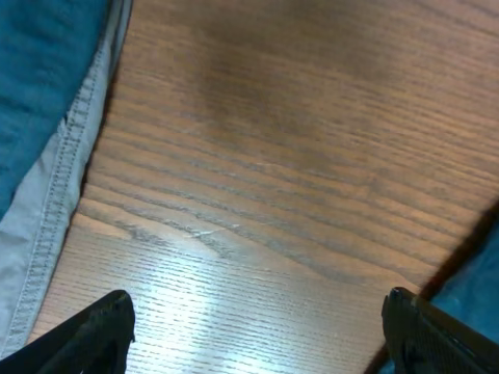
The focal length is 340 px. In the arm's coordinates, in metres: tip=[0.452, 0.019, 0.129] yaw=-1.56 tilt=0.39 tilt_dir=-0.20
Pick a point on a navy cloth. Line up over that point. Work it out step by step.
Navy cloth: pixel (10, 48)
Spot straight below the gripper: (240, 221)
Error right in the image ≈ -0.119 m
Error up in the image ≈ 0.097 m
Image right, in the arm's axes = (cos(yaw), sin(yaw)) = (cos(-1.56), sin(-1.56)) = (0.011, -1.000)
Image up, in the arm's axes = (-sin(yaw), cos(yaw)) = (1.000, 0.011)
Move = error right × image right + error up × image up = -0.119 × (0.011, -1.000) + 0.097 × (1.000, 0.011) = (0.096, 0.120) m
Goal = tip + move = (0.452, 0.019) + (0.096, 0.120) = (0.548, 0.139) m
Length of the move = √(0.096² + 0.120²) = 0.154 m
Lined up before moving (within 0.02 m)? 0.154 ≥ 0.02, so no
